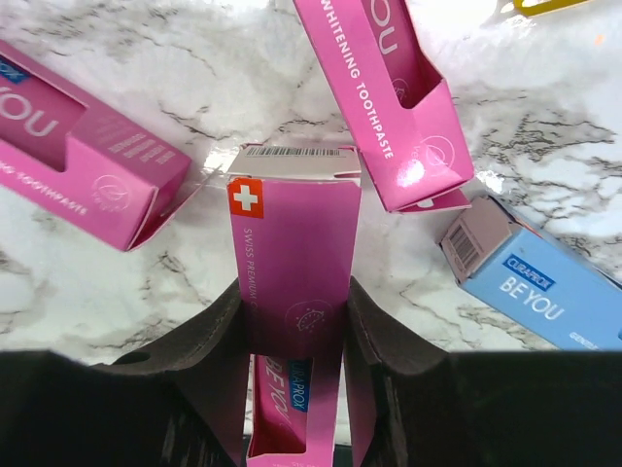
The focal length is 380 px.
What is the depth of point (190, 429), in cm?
6.5
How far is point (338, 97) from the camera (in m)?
0.117
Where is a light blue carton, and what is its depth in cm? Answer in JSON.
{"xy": [508, 263], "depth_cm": 14.0}
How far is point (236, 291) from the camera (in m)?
0.124
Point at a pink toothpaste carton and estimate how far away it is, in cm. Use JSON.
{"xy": [294, 197], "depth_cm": 9.7}
